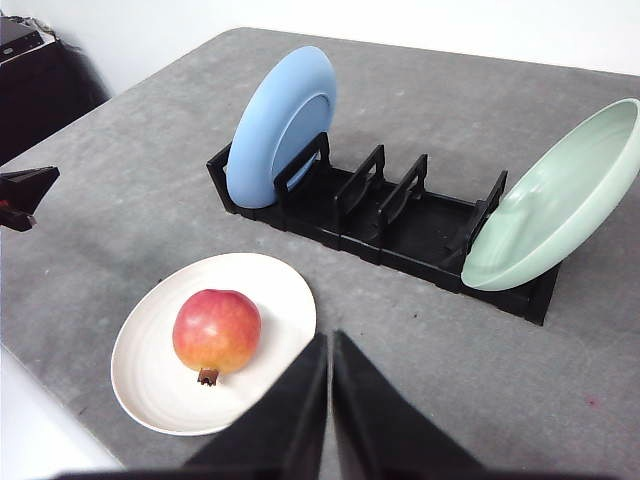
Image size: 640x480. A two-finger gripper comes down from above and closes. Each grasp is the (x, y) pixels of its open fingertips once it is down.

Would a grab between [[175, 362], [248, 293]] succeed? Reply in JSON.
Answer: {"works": true}

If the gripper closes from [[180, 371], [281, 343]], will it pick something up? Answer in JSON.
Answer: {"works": false, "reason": "slips"}

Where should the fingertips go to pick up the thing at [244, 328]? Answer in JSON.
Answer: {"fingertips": [[167, 342], [263, 319]]}

